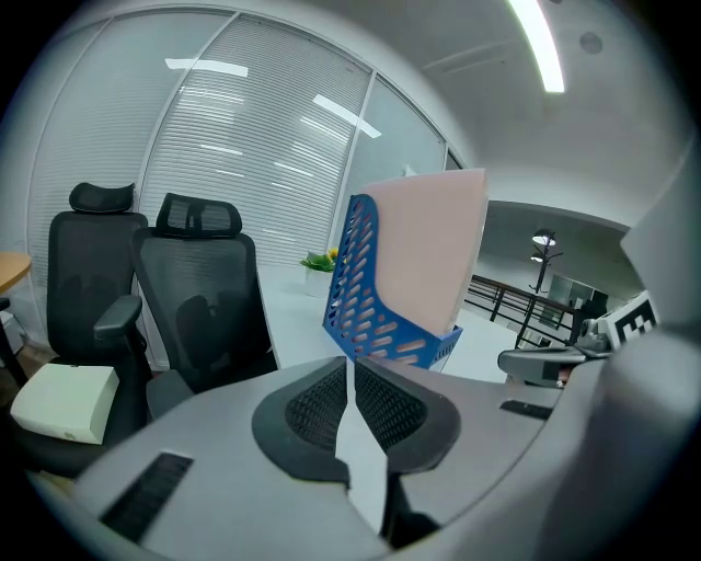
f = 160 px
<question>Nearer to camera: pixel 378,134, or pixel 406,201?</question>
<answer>pixel 406,201</answer>
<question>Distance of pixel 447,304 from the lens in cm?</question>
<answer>16.9</answer>
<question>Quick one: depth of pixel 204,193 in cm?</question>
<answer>57.7</answer>
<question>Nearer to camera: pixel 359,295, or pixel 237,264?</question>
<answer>pixel 359,295</answer>
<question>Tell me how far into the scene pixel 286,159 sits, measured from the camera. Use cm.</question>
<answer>73.3</answer>
